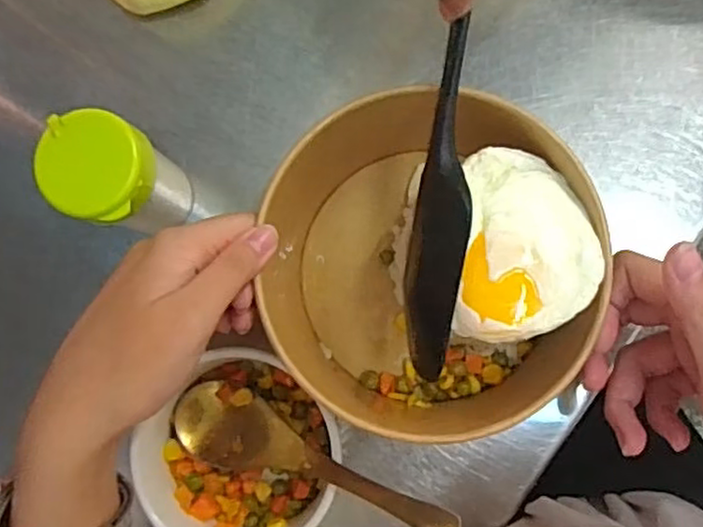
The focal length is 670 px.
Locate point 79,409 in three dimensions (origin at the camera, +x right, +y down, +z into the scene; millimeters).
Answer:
(-96, 51, 234)

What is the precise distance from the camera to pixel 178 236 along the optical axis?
0.864 feet

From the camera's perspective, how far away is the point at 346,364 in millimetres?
343

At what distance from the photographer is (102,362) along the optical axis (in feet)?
0.783

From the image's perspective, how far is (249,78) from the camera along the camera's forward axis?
372 millimetres

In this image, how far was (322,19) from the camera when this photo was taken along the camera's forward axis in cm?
37.1

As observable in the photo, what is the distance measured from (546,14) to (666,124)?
86mm

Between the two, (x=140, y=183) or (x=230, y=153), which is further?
(x=230, y=153)

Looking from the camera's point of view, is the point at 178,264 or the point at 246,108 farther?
the point at 246,108

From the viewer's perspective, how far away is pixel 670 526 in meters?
0.287

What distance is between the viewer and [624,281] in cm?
26.9

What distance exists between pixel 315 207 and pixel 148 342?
0.134 m

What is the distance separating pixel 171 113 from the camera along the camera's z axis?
1.220 feet

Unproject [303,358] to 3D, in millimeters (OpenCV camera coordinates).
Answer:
(-21, 42, 296)

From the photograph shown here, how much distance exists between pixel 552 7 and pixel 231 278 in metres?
0.228

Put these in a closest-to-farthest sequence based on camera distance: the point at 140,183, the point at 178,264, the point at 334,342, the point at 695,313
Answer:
1. the point at 695,313
2. the point at 178,264
3. the point at 140,183
4. the point at 334,342

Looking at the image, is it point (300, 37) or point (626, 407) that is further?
point (300, 37)

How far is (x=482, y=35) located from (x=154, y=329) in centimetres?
23.1

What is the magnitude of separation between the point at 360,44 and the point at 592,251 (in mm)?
177

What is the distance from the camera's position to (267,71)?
14.61 inches

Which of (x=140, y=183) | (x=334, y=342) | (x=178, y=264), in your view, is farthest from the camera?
(x=334, y=342)

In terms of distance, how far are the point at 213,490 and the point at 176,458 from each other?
25mm

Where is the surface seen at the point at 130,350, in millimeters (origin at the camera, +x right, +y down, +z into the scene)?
(-79, 31, 239)
